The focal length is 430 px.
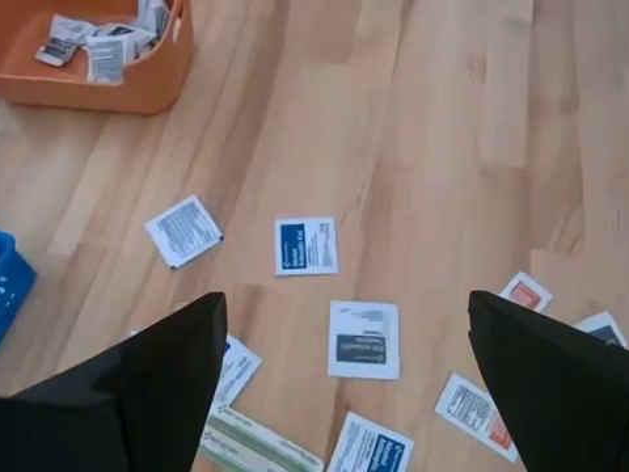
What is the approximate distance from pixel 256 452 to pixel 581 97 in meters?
0.44

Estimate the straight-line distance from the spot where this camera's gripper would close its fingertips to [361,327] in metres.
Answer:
0.22

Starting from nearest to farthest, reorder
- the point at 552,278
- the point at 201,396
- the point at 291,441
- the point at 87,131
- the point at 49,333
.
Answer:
1. the point at 201,396
2. the point at 291,441
3. the point at 49,333
4. the point at 552,278
5. the point at 87,131

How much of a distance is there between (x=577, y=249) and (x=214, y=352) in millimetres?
356

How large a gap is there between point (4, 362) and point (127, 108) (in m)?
0.23

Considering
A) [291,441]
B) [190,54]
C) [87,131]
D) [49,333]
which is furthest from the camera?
[190,54]

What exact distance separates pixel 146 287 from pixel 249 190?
0.382ft

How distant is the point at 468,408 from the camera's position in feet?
0.99

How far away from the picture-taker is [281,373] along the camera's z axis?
1.019ft

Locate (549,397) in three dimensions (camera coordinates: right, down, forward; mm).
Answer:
(42, 29, 75)

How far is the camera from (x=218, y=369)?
0.10 meters

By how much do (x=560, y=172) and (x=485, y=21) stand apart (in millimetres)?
191

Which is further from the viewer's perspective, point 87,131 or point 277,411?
point 87,131

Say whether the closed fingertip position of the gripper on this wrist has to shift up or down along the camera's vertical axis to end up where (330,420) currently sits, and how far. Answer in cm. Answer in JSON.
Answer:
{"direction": "down", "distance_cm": 11.0}

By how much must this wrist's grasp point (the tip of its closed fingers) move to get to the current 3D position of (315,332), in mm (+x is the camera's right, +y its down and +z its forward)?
(-9, 53, 213)

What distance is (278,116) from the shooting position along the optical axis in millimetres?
401

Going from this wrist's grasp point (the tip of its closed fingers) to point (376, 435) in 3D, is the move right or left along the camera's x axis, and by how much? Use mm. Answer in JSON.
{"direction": "right", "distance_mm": 34}

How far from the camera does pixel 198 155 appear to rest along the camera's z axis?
38.2 centimetres

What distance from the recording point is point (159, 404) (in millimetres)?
69

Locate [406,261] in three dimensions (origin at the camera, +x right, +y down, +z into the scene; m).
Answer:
(0.075, 0.021, 0.346)

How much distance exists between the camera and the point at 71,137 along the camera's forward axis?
38.7 cm

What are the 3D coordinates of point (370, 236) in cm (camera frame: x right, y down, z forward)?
(4.6, 0.1, 35.5)

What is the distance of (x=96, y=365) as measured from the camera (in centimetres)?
6.6

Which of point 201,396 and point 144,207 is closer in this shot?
point 201,396

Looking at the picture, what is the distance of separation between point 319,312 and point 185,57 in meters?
0.27

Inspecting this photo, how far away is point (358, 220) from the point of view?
0.36 meters
